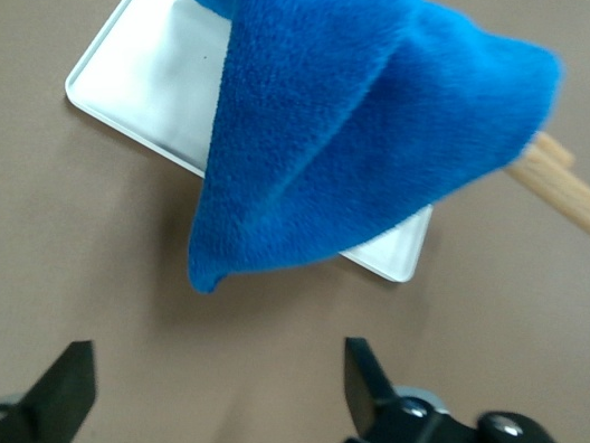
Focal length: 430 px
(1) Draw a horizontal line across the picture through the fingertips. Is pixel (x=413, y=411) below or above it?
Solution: below
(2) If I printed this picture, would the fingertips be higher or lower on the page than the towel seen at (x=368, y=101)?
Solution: lower
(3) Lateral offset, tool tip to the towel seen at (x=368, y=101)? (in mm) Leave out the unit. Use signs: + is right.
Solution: 49
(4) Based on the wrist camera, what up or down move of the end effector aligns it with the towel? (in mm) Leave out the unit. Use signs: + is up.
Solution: 91
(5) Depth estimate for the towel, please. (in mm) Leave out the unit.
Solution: 139
